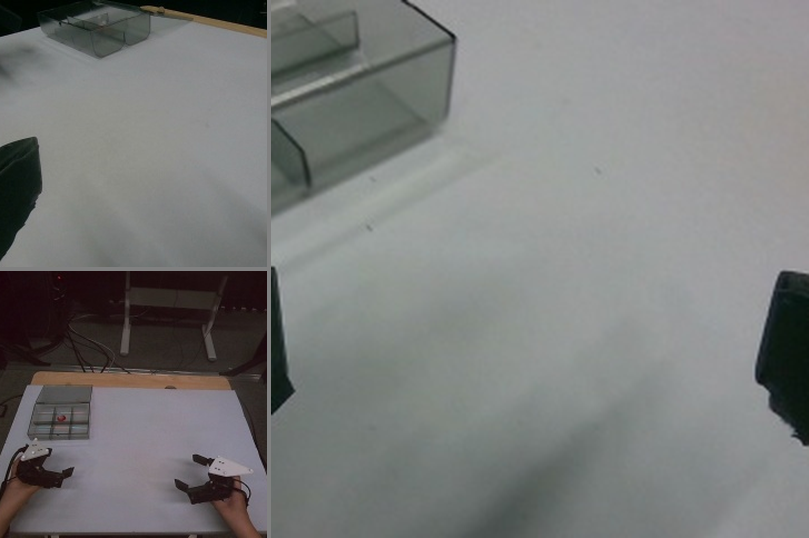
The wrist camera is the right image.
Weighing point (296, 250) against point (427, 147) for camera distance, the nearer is point (296, 250).
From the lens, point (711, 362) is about 16.6 cm away.
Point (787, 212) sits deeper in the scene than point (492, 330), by 6.1 cm.
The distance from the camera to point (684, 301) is 17.8 cm.
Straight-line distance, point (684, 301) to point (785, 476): 5.9 cm.
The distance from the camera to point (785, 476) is 15.0 cm.
